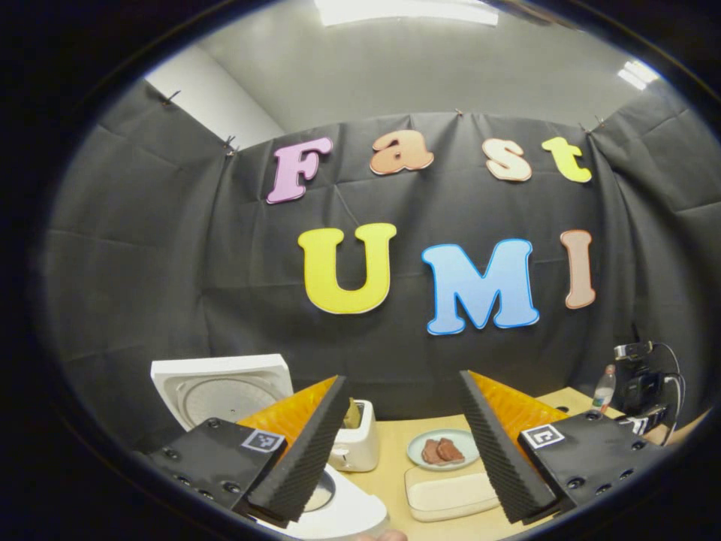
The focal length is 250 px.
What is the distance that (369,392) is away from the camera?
733 millimetres

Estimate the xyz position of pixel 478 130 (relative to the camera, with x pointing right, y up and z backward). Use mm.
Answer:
(457, 665, -741)

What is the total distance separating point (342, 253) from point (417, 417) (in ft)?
2.359

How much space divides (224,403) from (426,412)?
2.191ft

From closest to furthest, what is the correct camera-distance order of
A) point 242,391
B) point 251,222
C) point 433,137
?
point 242,391, point 433,137, point 251,222

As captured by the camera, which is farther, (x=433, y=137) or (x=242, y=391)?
(x=433, y=137)

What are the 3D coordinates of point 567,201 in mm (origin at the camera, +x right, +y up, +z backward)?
(721, 290, -584)

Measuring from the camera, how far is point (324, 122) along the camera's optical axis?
2151mm

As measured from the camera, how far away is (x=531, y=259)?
62.1 centimetres

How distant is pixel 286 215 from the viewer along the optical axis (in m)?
0.900

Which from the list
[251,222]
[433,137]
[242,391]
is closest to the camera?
[242,391]

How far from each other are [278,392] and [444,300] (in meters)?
0.551

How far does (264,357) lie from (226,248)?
28.76 inches

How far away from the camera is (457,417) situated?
64.7cm

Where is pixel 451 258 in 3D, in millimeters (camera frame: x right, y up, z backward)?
(284, 45, -711)

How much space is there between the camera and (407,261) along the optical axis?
758 millimetres

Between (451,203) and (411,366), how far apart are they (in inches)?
24.90

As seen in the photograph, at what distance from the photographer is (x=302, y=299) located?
82.3 cm

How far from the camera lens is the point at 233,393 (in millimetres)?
329

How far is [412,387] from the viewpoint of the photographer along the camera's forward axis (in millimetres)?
703

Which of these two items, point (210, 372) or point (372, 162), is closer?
point (210, 372)

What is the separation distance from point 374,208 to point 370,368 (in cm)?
62.6
